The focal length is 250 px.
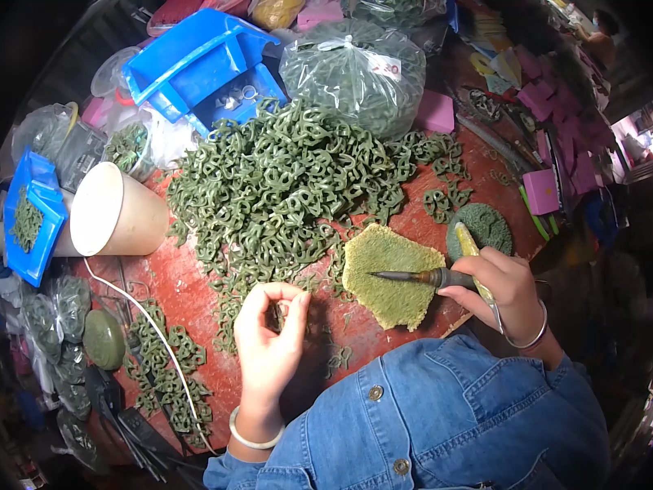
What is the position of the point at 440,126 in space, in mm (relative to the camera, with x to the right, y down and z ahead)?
(172, -179, 320)

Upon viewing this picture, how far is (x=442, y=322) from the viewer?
0.994ft

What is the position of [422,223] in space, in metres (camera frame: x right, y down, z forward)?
(0.128, -0.030, 0.319)

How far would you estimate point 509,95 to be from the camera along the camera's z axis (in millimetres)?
337

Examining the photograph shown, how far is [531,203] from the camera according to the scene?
29.7cm

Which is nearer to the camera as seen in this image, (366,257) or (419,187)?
(366,257)

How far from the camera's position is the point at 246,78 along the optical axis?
321mm

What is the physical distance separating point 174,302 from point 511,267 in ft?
1.376

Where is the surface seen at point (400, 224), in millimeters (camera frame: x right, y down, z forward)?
(96, -28, 318)

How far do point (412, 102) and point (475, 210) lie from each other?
0.534 ft

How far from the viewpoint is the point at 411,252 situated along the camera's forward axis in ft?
0.888

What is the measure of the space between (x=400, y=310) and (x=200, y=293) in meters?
0.257

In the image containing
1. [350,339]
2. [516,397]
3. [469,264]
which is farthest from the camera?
[350,339]

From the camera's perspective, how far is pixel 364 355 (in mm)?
295

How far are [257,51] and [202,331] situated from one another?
0.379m

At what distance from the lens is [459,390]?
17.6 centimetres

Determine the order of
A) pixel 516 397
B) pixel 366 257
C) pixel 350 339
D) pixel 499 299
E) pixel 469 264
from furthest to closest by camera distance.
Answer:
1. pixel 350 339
2. pixel 366 257
3. pixel 469 264
4. pixel 499 299
5. pixel 516 397

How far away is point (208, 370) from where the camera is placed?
292 mm

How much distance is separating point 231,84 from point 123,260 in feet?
1.107

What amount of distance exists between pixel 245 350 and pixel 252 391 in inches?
1.77

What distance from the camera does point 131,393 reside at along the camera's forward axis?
0.282 meters

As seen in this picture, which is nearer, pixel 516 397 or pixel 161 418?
pixel 516 397

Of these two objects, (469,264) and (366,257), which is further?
(366,257)
